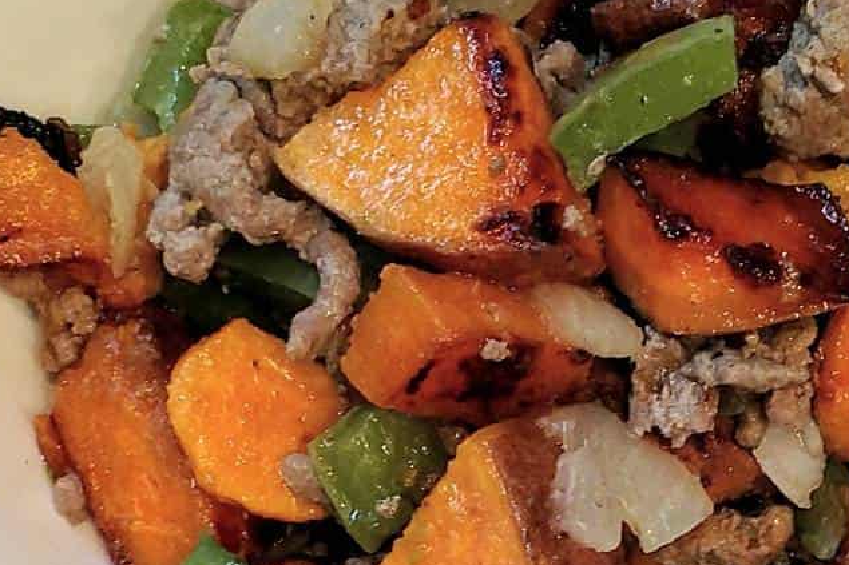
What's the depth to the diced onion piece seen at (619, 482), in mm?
Along the camera's viewing axis, the diced onion piece seen at (619, 482) is 267mm out.

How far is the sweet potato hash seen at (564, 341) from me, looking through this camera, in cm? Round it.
Measured from the camera, the sweet potato hash seen at (564, 341) is 27cm away.

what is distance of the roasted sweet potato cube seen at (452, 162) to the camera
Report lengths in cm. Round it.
The roasted sweet potato cube seen at (452, 162) is at a depth of 26cm.

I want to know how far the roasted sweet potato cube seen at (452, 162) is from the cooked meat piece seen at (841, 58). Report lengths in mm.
The actual distance between the roasted sweet potato cube seen at (452, 162) and the cooked meat piece seen at (841, 58) is close to 47mm.

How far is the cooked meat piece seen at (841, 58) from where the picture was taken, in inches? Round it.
The depth of the cooked meat piece seen at (841, 58) is 10in.

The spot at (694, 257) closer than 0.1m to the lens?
no

